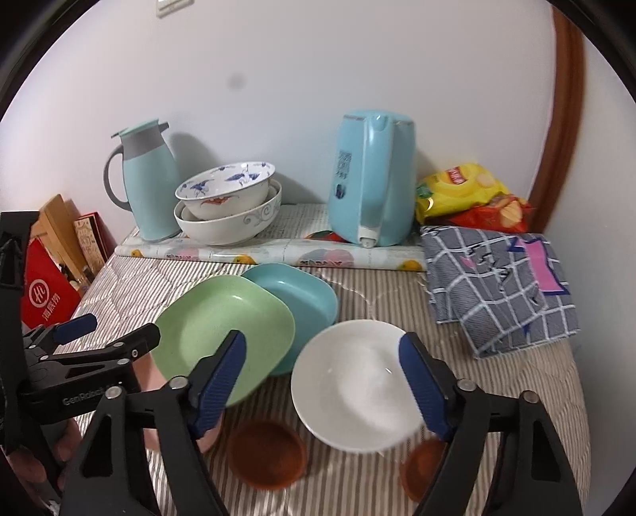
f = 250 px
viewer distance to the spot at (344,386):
22.5 cm
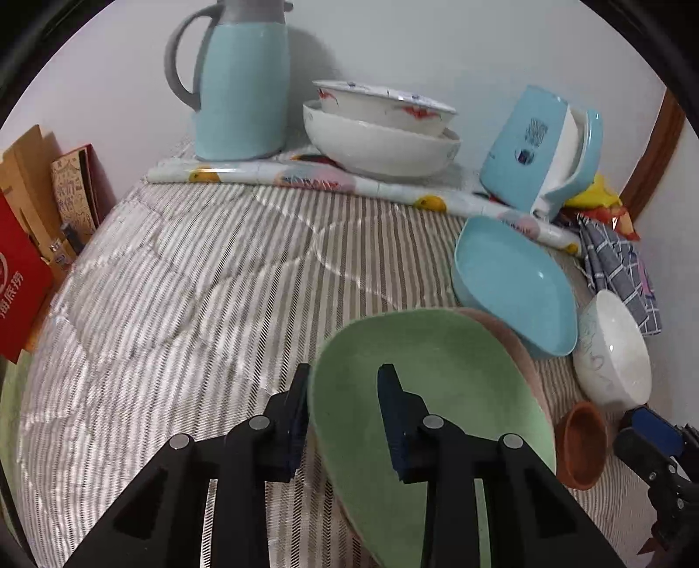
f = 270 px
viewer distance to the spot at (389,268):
21.6 cm
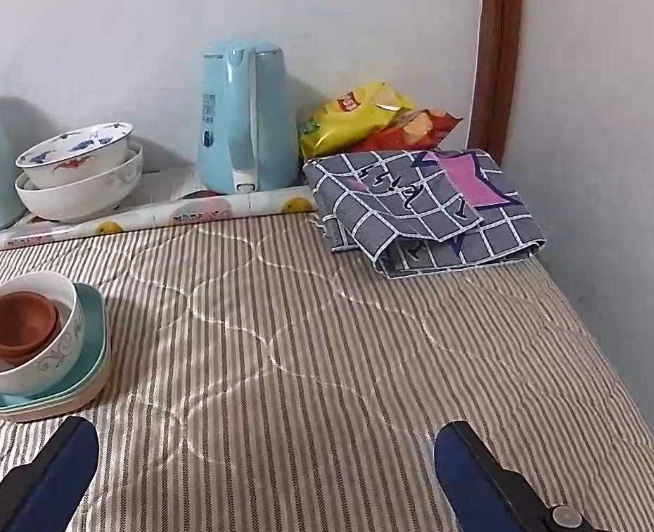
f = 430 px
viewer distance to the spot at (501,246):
49.7 cm
